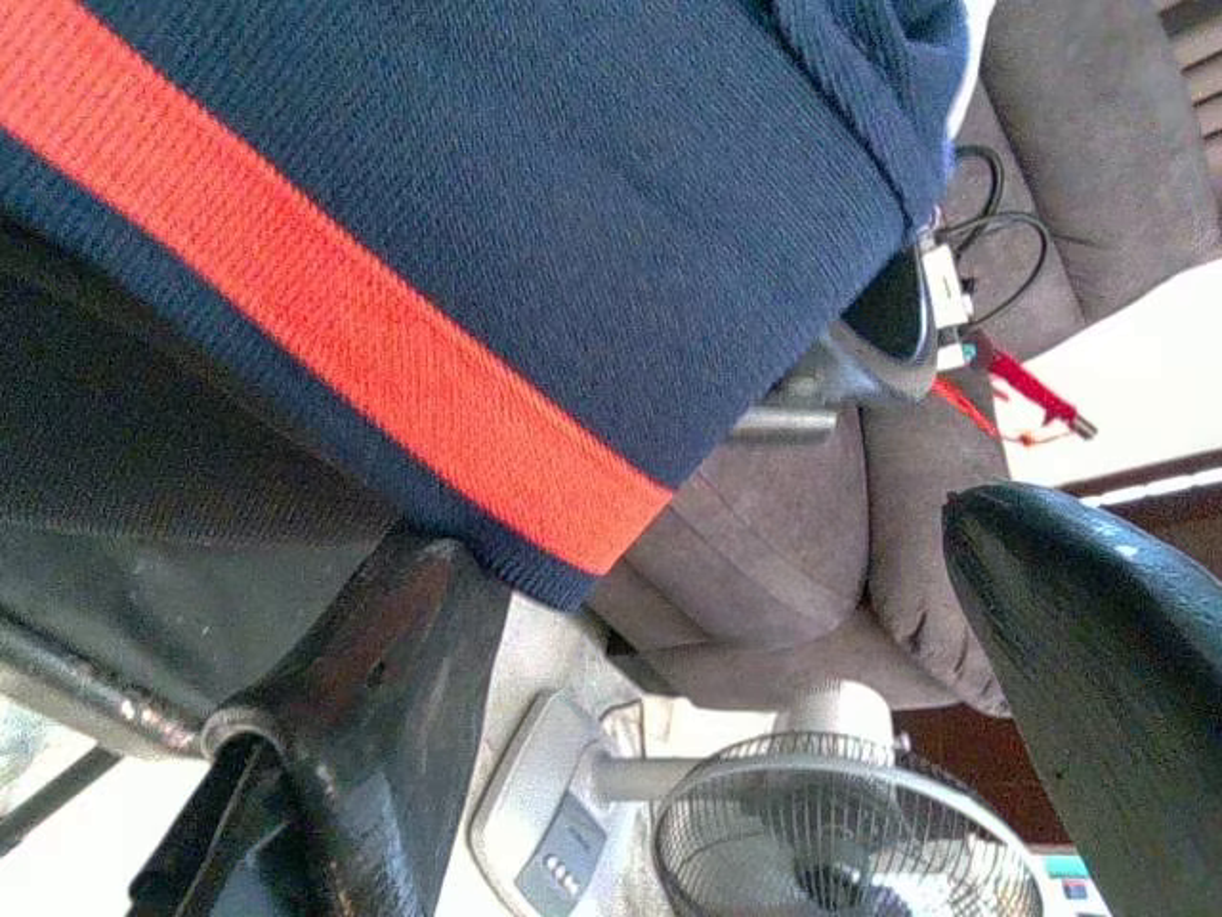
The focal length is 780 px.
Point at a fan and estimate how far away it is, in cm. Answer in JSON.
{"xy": [821, 841], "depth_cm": 67.4}
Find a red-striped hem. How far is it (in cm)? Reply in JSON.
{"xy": [384, 365], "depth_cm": 8.0}
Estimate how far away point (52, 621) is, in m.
0.276
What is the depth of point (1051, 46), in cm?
90.4
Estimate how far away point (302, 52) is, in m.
0.069
